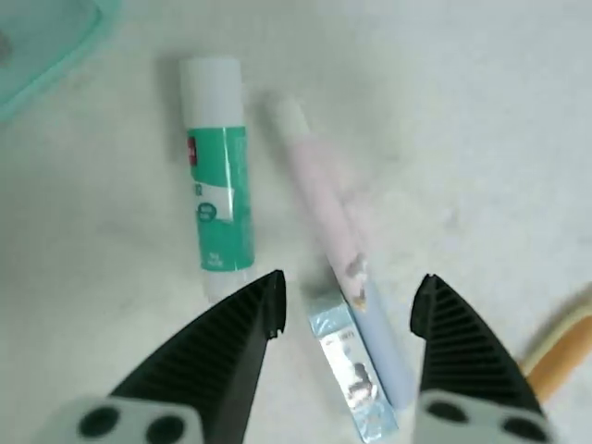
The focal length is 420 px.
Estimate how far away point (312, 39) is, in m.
0.15
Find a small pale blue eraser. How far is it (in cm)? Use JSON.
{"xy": [353, 374], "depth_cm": 17.2}
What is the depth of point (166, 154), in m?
0.16
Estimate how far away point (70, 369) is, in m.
0.17
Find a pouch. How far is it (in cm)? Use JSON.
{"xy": [42, 42], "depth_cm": 14.5}
